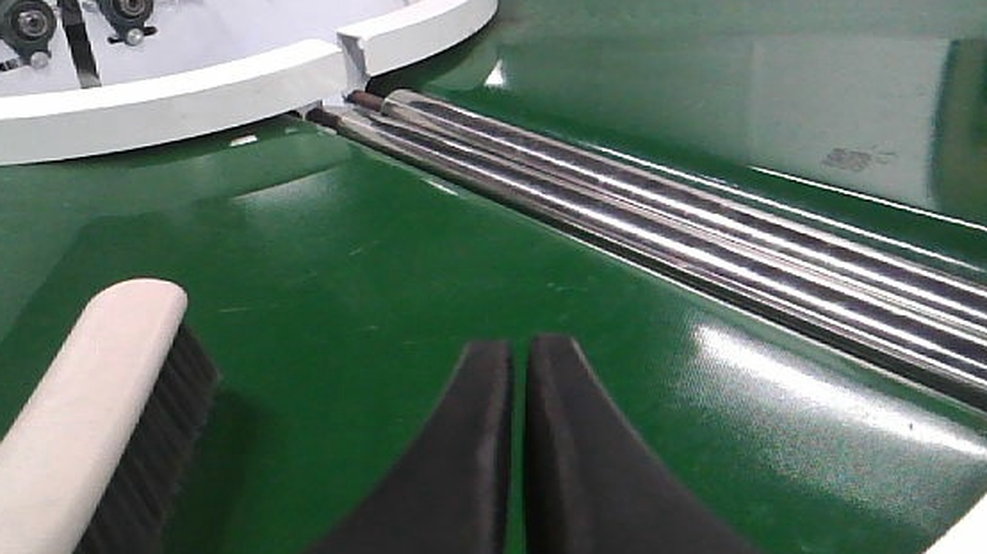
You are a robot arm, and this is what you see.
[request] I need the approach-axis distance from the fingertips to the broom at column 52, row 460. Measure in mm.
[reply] 108 mm
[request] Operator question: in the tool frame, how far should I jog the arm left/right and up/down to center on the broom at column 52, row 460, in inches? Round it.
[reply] left: 5 in, down: 4 in
